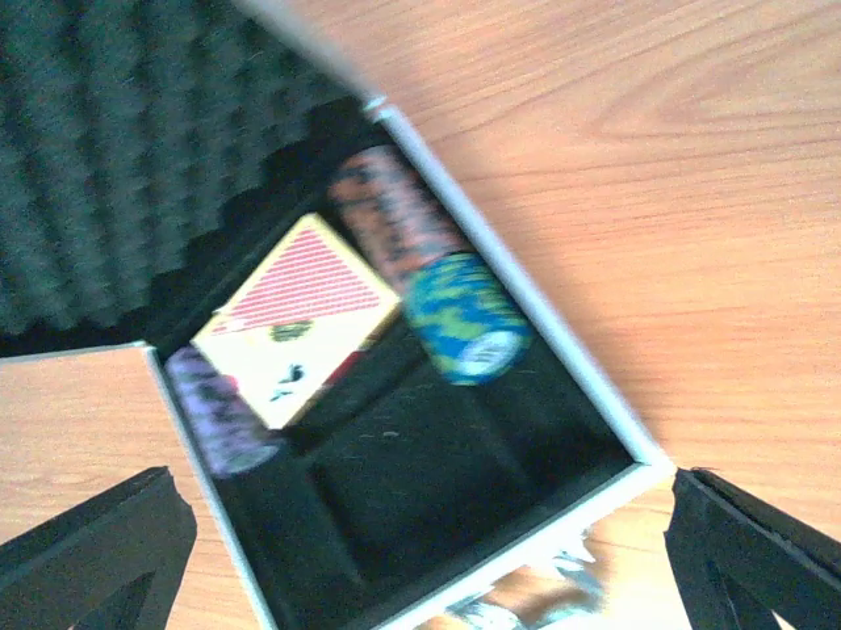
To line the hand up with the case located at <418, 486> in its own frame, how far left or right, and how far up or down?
5 millimetres left / 117 millimetres down
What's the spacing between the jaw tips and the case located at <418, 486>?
~170 millimetres
